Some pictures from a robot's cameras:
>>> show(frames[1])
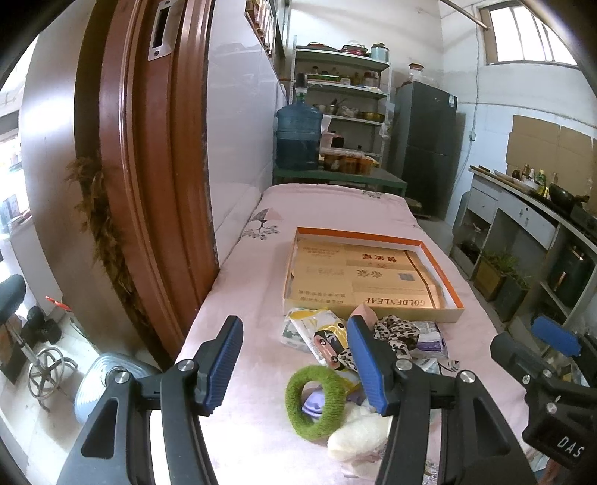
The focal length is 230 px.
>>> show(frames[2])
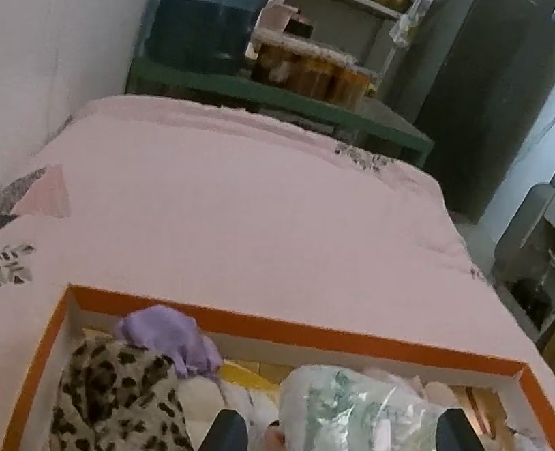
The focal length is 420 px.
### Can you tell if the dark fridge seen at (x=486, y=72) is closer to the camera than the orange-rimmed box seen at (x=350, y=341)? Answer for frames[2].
No.

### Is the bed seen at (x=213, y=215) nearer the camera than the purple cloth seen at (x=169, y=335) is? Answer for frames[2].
No.

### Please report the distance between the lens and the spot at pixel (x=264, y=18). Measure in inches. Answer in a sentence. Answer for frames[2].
I'd say 51.9 inches.

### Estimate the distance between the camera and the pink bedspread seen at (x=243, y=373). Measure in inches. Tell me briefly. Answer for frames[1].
9.4 inches from the camera.

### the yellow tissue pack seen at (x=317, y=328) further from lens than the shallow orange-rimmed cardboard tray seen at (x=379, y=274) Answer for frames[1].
No.

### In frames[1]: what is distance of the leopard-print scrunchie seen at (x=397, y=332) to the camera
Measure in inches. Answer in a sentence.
It's about 8.9 inches away.

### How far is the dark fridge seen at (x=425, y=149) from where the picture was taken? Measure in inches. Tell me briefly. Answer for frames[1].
74.1 inches or so.

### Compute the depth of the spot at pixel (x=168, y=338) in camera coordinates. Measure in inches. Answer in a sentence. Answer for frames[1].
It's 15.8 inches away.

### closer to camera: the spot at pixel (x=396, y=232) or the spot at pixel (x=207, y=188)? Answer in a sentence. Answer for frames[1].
The closer one is the spot at pixel (x=207, y=188).

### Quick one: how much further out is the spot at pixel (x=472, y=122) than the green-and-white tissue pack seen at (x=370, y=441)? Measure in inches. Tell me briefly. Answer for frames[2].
Close to 75.6 inches.

